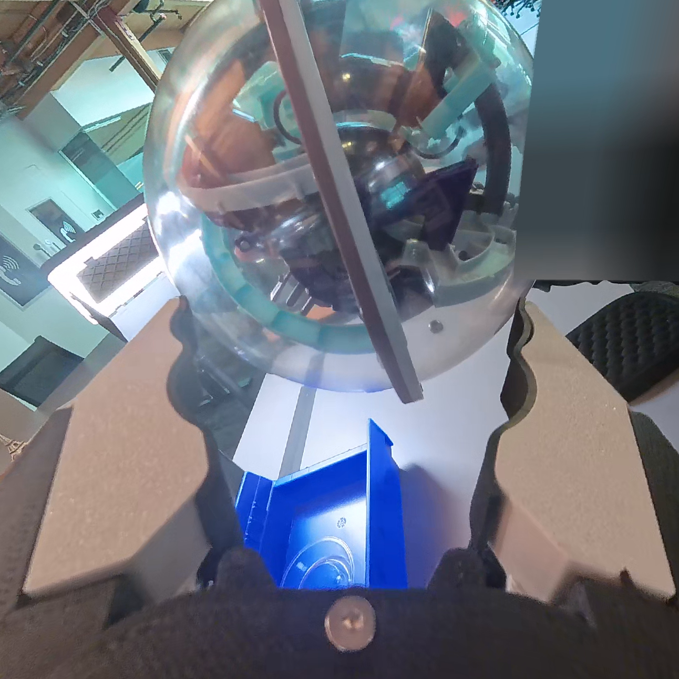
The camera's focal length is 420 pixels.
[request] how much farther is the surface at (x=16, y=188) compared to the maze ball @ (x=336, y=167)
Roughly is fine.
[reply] 504 cm
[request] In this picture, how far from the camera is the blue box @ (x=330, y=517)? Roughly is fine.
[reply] 60 cm
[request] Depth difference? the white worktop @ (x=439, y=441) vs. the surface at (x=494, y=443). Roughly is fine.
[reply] 51 cm
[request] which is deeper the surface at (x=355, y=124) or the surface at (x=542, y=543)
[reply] the surface at (x=355, y=124)
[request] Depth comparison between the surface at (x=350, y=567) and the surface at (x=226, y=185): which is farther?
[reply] the surface at (x=350, y=567)
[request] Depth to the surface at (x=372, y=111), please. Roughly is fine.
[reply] 10 cm
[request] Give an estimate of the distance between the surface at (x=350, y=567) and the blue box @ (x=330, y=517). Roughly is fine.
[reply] 9 cm
